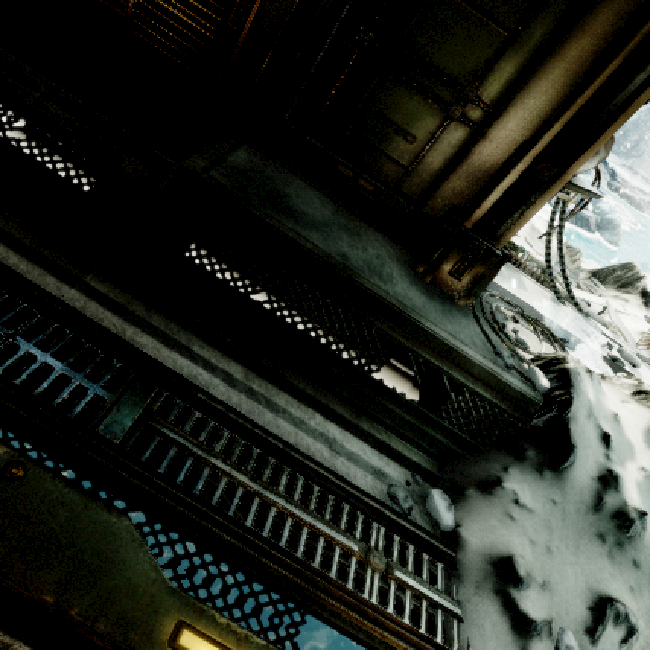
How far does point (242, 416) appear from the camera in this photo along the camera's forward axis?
2294 mm

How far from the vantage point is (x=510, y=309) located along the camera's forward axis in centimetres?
372

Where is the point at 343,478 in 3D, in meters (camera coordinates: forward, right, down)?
(2.40, 0.07, 0.71)

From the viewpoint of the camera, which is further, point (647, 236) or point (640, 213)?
point (640, 213)

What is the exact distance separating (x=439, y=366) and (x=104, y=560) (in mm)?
1977

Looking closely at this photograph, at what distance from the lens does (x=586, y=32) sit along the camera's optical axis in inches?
106

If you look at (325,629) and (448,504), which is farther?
(325,629)

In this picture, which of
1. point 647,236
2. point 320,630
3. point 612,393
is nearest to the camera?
point 612,393

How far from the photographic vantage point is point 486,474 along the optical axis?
2828 millimetres

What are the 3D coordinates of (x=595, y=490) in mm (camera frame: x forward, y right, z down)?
(2838, 1437, 869)

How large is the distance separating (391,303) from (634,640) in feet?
6.29

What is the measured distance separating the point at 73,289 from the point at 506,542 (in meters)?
2.42

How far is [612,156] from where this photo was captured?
3638 centimetres

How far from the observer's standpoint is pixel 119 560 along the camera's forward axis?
1.63 m

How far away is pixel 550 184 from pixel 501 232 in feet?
1.33

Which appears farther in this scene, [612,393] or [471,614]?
[612,393]

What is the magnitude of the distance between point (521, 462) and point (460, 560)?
71cm

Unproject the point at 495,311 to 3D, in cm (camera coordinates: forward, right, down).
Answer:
(360, 120, -12)

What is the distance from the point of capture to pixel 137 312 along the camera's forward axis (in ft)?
7.79

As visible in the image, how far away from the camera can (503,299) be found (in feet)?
12.4

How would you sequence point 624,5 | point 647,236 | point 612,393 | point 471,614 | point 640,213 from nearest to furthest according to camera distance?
point 471,614 → point 624,5 → point 612,393 → point 647,236 → point 640,213

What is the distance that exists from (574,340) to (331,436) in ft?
8.11

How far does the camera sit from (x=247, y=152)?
125 inches
